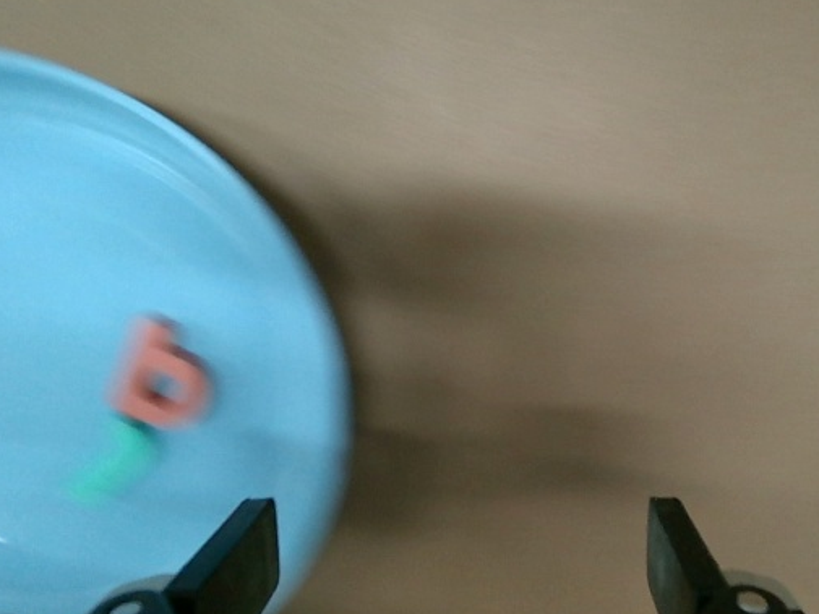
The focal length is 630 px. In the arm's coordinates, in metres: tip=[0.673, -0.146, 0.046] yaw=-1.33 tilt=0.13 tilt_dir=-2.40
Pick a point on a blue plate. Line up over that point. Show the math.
Blue plate: pixel (119, 222)
Spot straight below the gripper: (464, 420)
Error right in the picture ≈ -0.106 m
Error up in the picture ≈ 0.072 m
Picture right, in the arm's axes = (cos(yaw), sin(yaw)) = (cos(-1.33), sin(-1.33)) = (0.238, -0.971)
Picture up, in the arm's axes = (-sin(yaw), cos(yaw)) = (0.971, 0.238)
Move = error right × picture right + error up × picture up = -0.106 × (0.238, -0.971) + 0.072 × (0.971, 0.238) = (0.045, 0.120) m
New position = tip + move = (0.673, -0.146) + (0.045, 0.120) = (0.718, -0.026) m
Distance to move = √(0.045² + 0.120²) = 0.128 m
Lined up before the move (within 0.02 m)? 0.128 ≥ 0.02, so no
